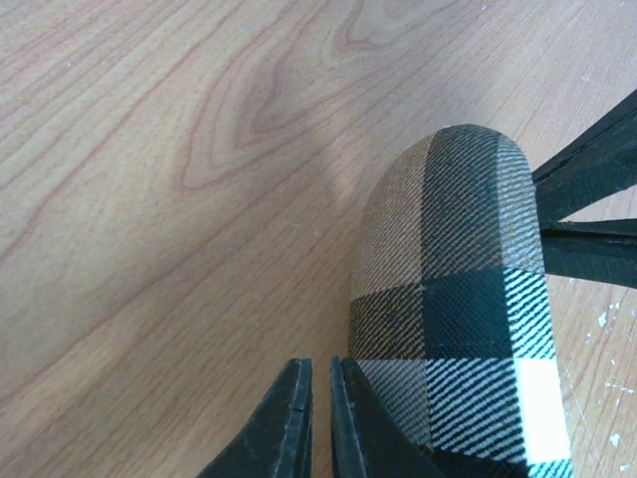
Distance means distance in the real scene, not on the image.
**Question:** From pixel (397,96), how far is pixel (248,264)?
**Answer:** 10.4 cm

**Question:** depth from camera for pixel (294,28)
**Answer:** 16.0 cm

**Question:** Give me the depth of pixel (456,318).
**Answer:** 7.6 cm

